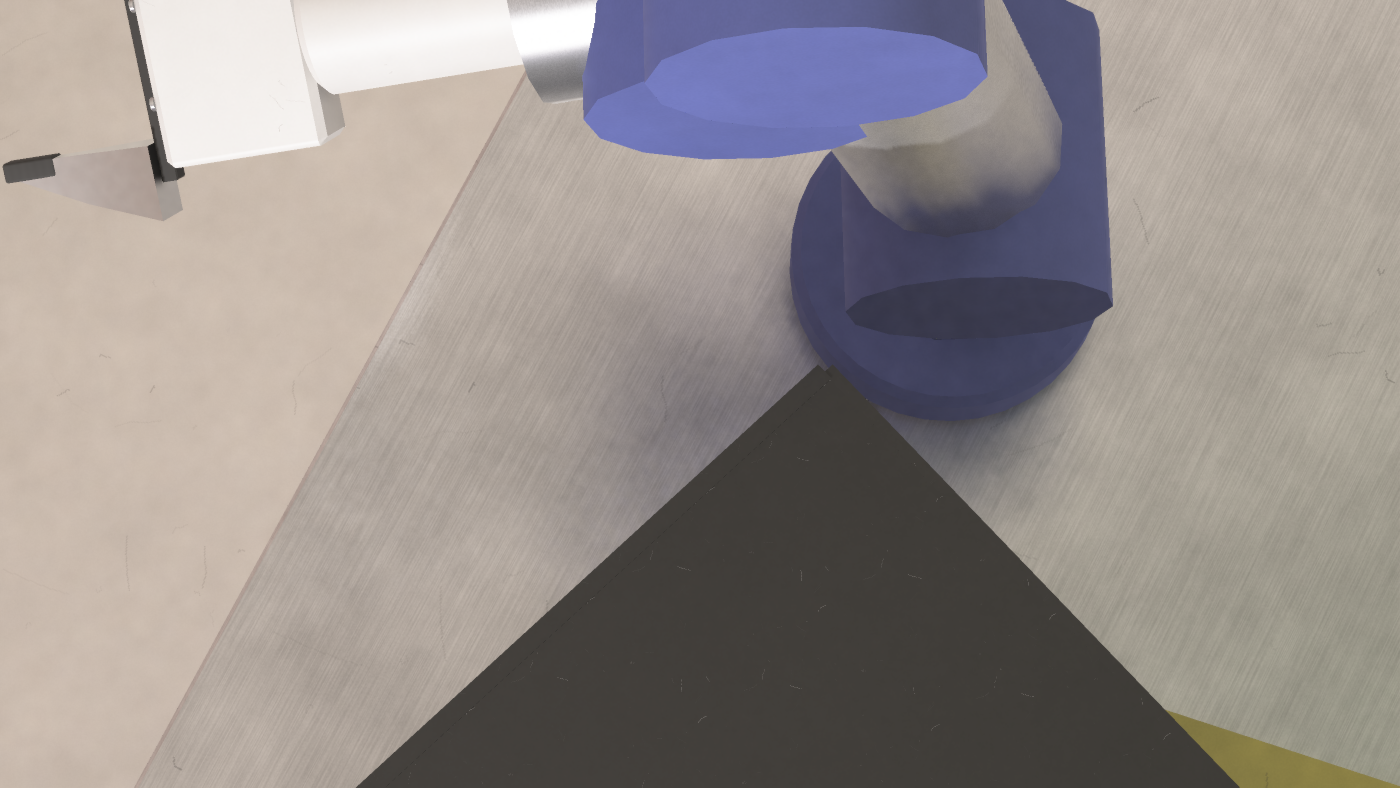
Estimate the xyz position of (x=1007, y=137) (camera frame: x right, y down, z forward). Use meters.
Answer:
(0.108, -0.090, 1.230)

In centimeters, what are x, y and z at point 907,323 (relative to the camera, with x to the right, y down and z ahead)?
(8.1, -2.7, 136.8)

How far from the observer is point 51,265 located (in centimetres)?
214.4

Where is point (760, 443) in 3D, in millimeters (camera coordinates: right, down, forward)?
(19, 16, 1126)

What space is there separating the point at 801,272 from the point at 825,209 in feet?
0.10

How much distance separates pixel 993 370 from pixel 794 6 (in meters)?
0.49

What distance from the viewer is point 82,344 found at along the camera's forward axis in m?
2.13

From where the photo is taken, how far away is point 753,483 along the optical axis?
112.4 centimetres

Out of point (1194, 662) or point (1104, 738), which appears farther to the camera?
point (1194, 662)

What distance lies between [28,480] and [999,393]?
838 millimetres

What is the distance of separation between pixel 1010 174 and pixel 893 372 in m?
0.22

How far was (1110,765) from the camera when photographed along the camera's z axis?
1105mm

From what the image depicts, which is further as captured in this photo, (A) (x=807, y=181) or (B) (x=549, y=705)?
(A) (x=807, y=181)

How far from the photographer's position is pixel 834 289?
147.7 centimetres

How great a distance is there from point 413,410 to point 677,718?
1.383 feet

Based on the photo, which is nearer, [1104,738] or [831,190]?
[1104,738]

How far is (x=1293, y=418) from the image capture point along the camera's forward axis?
1.50 meters

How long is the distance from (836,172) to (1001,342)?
10.1 centimetres

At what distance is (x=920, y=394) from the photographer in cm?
146.8

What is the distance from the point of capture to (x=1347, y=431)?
150.0cm

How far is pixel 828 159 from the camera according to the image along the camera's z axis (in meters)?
1.49
